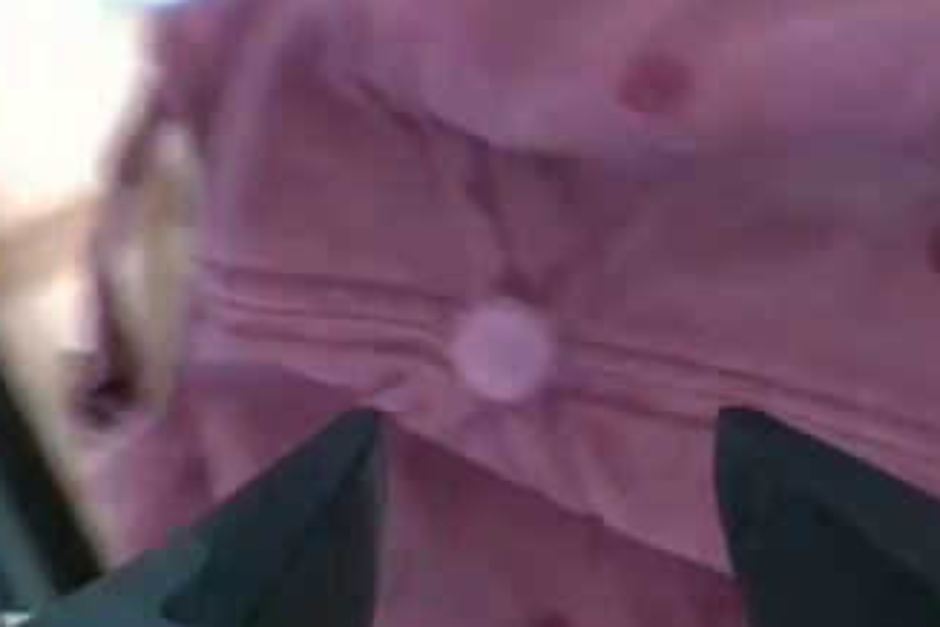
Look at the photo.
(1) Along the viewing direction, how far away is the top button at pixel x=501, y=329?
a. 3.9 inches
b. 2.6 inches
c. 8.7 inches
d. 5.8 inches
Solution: d.
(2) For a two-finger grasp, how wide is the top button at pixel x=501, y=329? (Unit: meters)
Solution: 0.016 meters
